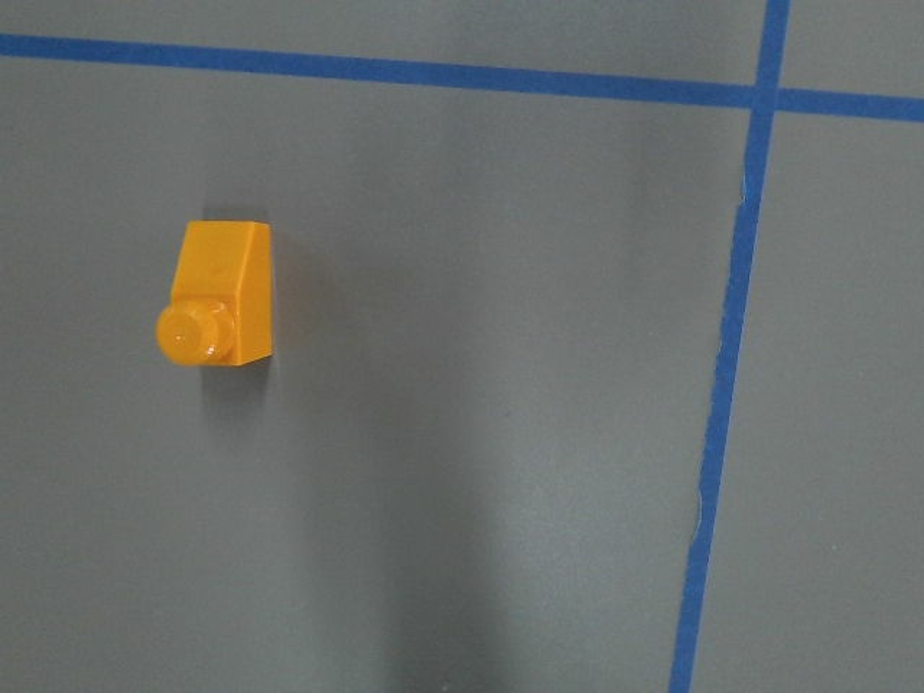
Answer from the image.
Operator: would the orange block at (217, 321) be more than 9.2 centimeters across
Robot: Nope.
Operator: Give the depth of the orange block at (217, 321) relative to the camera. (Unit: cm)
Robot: Approx. 27.7 centimeters.
